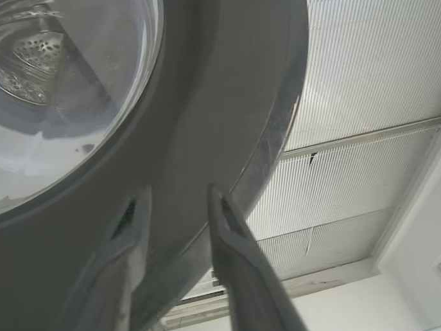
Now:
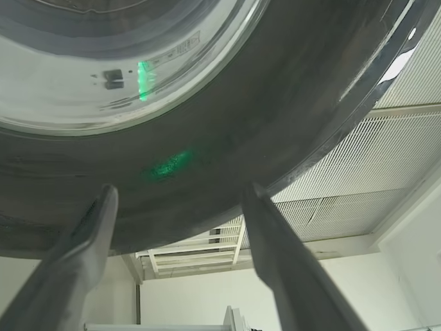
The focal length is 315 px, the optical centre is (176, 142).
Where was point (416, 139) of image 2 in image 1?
[384, 160]
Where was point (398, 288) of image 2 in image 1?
[405, 307]
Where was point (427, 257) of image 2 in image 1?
[425, 271]
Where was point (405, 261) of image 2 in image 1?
[407, 280]
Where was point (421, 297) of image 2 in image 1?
[429, 314]
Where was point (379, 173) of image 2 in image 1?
[360, 196]
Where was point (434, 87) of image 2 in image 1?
[384, 113]
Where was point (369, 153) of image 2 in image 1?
[345, 179]
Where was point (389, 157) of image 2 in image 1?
[365, 179]
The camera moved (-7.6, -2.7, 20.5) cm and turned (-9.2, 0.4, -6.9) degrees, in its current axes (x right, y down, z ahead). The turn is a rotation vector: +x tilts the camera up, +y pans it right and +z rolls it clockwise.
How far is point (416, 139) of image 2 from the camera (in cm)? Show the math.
In image 1: (384, 160)
Lens distortion: too large to triangulate
Depth ~ 174.9 cm
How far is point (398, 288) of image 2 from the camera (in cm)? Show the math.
In image 1: (405, 307)
Lens distortion: too large to triangulate
Depth ~ 220.4 cm
